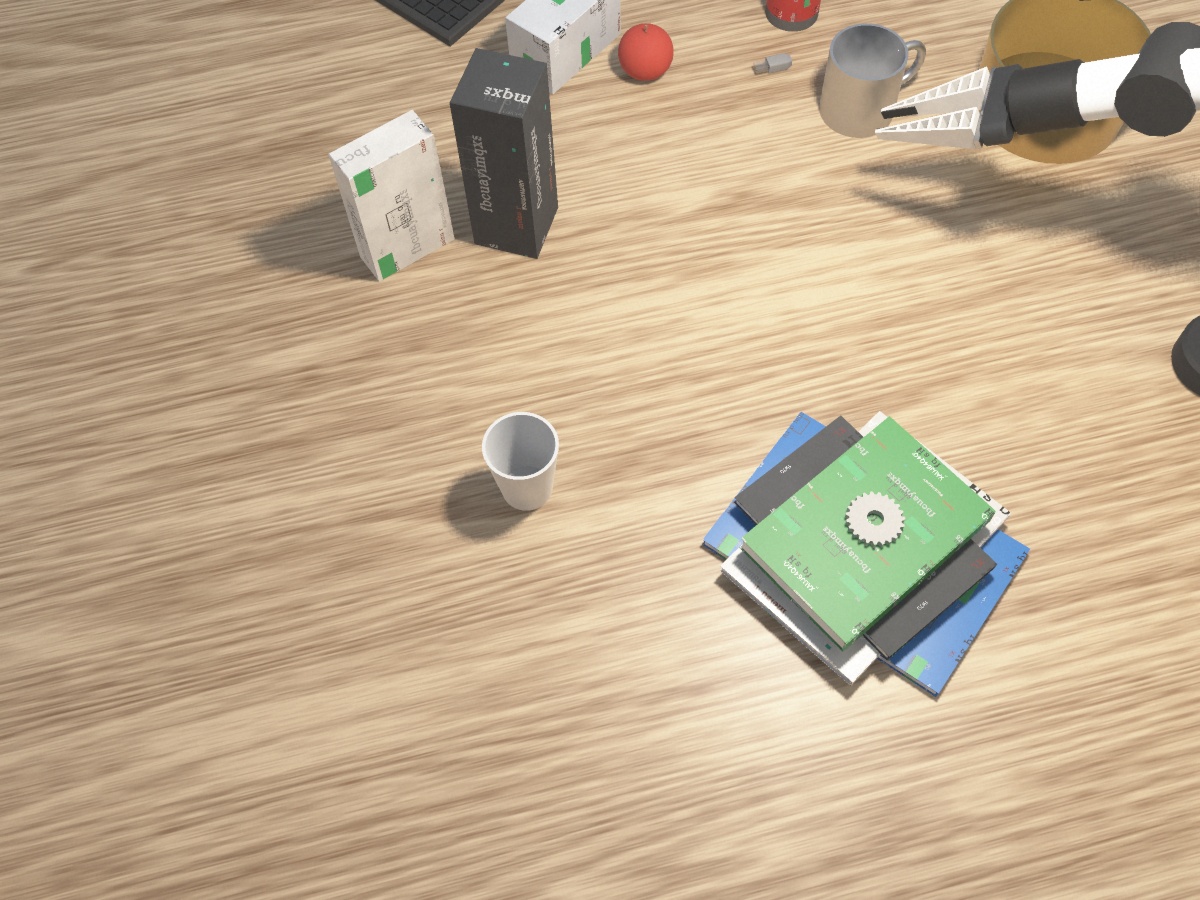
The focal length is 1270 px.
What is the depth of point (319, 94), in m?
1.450
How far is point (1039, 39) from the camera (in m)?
1.435
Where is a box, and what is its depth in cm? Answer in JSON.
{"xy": [506, 151], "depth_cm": 119.4}
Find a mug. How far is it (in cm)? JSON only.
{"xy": [859, 96], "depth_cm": 134.7}
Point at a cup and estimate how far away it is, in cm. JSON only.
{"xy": [520, 456], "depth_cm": 119.9}
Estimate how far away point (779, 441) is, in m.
1.211
